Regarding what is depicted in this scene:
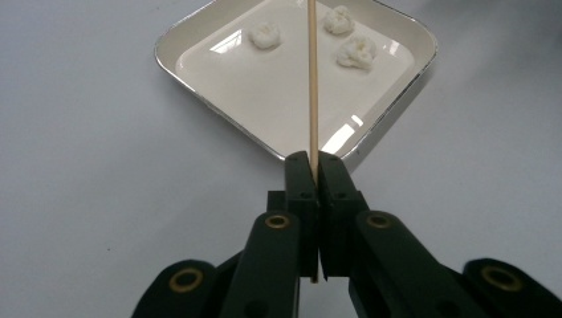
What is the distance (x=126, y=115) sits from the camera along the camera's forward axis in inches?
7.16

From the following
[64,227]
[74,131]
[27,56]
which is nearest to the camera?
[64,227]

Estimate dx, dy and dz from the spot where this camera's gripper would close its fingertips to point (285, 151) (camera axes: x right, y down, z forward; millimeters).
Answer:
(-7, -12, 55)

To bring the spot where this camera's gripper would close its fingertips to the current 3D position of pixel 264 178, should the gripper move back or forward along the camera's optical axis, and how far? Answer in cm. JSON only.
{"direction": "forward", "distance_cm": 4.8}

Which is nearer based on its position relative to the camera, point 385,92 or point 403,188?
point 403,188

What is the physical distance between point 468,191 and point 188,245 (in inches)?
6.04

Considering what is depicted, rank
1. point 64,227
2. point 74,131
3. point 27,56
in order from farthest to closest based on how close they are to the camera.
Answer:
point 27,56 > point 74,131 > point 64,227

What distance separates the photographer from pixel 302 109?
18.4cm

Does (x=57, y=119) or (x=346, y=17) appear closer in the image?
(x=57, y=119)

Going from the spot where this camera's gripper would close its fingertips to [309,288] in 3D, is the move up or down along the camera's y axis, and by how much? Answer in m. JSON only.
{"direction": "down", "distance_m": 0.053}

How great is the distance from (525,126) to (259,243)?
0.20 meters

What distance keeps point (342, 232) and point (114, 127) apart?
0.531 ft

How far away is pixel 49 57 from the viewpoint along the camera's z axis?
207mm

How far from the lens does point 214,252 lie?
0.463 feet

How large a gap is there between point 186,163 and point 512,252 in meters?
0.18

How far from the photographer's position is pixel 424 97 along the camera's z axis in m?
0.19

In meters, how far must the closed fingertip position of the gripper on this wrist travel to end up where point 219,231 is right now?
0.06

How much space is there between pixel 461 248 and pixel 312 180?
10.8cm

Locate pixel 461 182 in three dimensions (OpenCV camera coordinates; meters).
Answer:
(0.103, 0.013, 0.163)

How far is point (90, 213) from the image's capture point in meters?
0.15

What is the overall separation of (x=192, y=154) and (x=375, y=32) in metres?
0.17

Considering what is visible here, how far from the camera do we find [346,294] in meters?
0.13

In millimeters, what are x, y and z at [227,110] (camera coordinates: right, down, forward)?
(-34, -31, 183)

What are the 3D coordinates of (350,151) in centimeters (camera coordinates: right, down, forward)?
(3.8, -0.4, 15.6)

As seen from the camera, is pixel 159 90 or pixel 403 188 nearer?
pixel 403 188

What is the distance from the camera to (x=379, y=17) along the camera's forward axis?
217mm

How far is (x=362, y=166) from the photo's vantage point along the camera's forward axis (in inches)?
6.57
